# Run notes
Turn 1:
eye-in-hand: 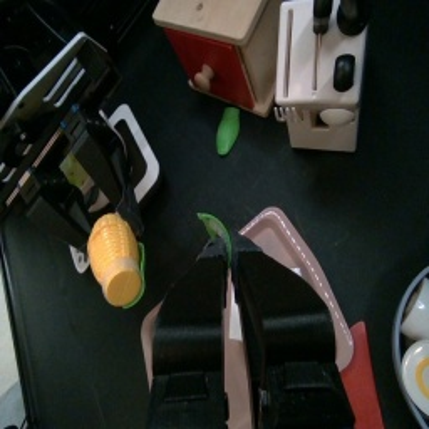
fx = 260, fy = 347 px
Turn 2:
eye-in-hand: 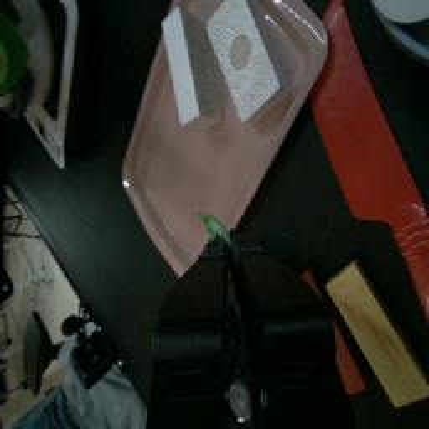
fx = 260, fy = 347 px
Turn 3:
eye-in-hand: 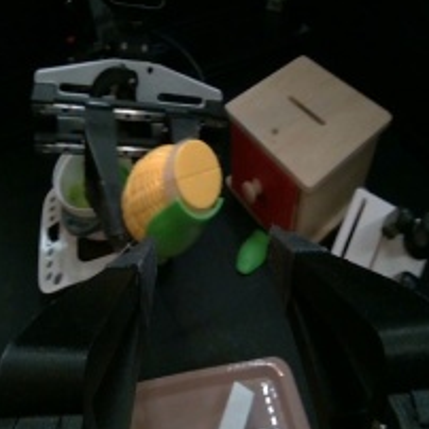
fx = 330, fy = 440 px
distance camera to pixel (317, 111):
43.0 cm
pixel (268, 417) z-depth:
34.3 cm
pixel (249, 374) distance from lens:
36.6 cm
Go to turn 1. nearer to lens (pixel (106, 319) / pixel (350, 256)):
pixel (350, 256)
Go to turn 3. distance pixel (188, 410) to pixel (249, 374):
7.2 cm
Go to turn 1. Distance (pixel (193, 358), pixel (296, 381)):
2.7 cm
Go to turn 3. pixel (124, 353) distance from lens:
11.2 cm
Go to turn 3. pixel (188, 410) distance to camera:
35.5 cm
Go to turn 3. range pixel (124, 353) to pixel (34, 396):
4.4 cm
